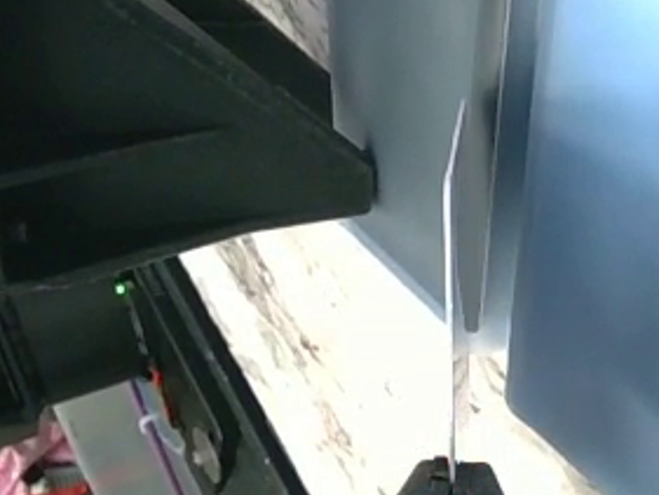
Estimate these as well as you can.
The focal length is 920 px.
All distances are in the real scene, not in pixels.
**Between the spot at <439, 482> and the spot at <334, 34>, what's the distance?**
I'd say 110 mm.

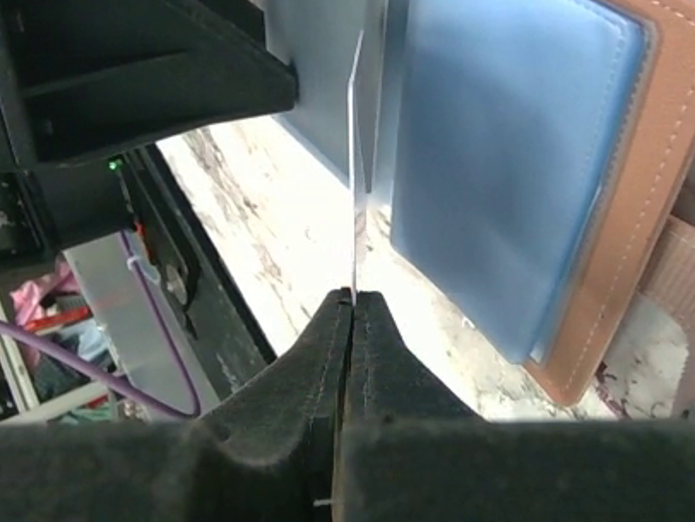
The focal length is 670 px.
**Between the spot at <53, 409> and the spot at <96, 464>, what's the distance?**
I'd say 2208 mm.

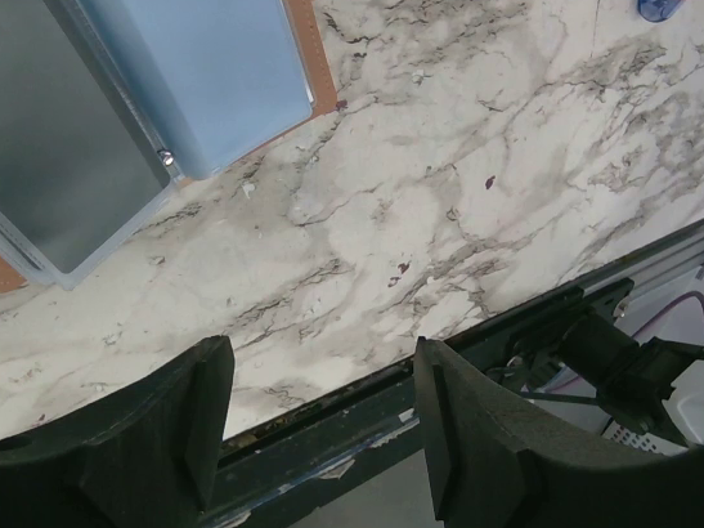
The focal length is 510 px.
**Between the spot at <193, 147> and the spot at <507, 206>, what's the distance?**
I'd say 240 mm.

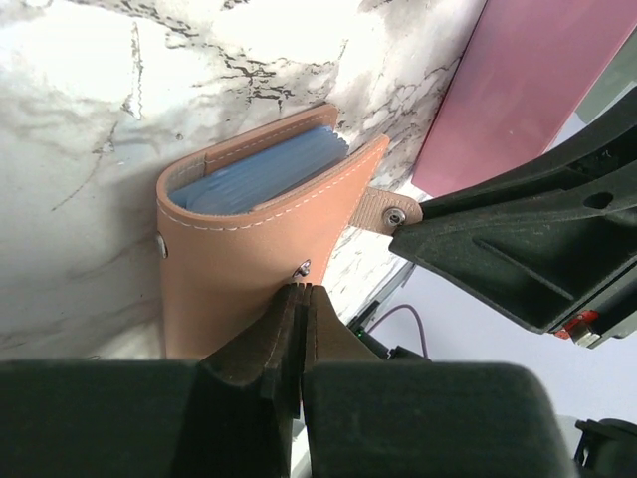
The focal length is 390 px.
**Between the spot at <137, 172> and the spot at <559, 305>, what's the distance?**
I'd say 174 mm.

